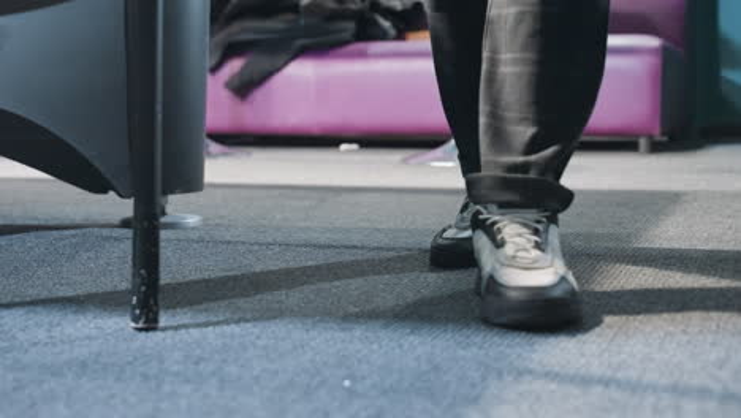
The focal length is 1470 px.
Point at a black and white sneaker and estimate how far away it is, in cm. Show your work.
Pixel: (523, 269)
Endpoints: (491, 206), (551, 326)
Size in the image = √((551 − 491)² + (326 − 206)²) = 134 px
Real size ≈ 14.2 cm
Depth = focal length × real size ÷ size in the image = 1470 × 14.2 ÷ 134 = 155.8 cm
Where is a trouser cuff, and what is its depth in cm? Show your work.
Pixel: (518, 192)
Endpoints: (466, 186), (572, 198)
Size in the image = √((572 − 466)² + (198 − 186)²) = 107 px
Real size ≈ 11.6 cm
Depth = focal length × real size ÷ size in the image = 1470 × 11.6 ÷ 107 = 159.4 cm
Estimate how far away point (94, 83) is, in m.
2.040
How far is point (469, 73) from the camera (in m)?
1.806
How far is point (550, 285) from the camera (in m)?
1.519
